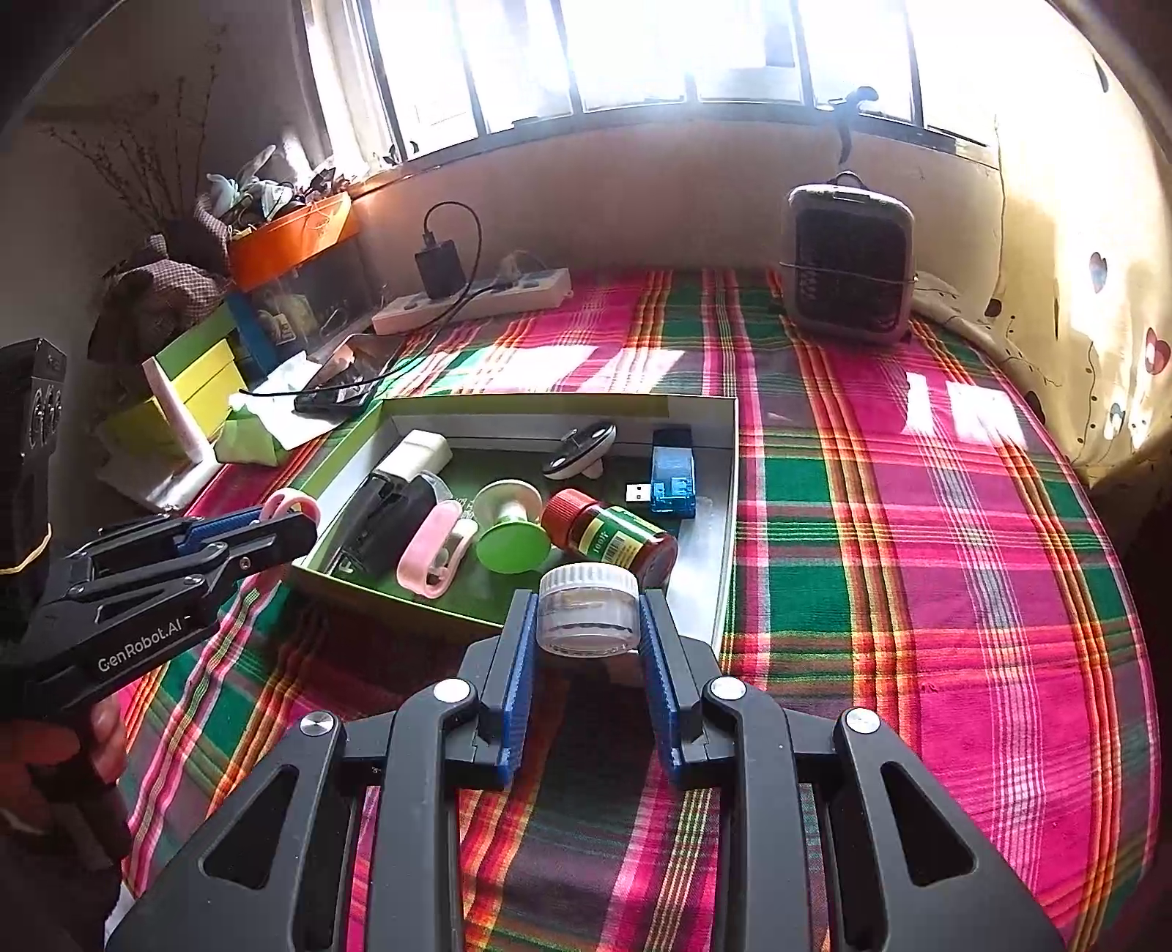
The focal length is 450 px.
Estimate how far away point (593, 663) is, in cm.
16.0
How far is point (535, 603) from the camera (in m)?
0.11
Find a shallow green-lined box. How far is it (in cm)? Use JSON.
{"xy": [498, 434], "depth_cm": 28.0}
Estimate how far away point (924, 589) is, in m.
0.16
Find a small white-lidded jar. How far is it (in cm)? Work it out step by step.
Pixel: (587, 603)
Edges: (538, 609), (637, 609)
Size in pixels = 637 − 538 = 99 px
Real size ≈ 2.5 cm
Distance from the camera = focal length × real size / size in pixels = 450 × 2.5 / 99 = 11.4 cm
